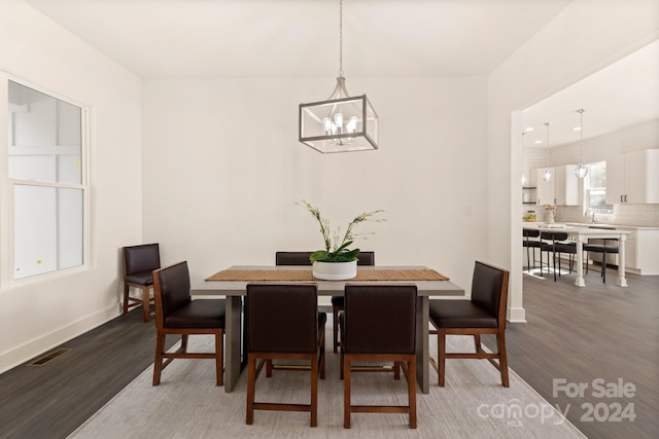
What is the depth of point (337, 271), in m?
2.322
